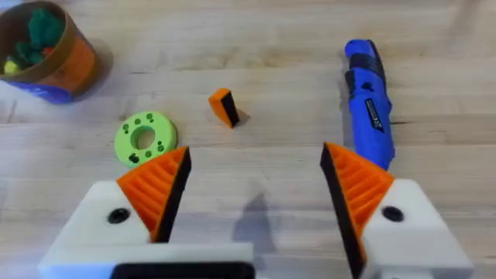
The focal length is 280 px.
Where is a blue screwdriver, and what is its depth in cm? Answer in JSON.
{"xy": [369, 104], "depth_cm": 37.4}
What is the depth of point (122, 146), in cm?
41.4
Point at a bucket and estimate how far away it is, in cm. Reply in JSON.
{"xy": [59, 78], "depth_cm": 42.0}
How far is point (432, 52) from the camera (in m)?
0.442
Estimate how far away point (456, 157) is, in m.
0.379
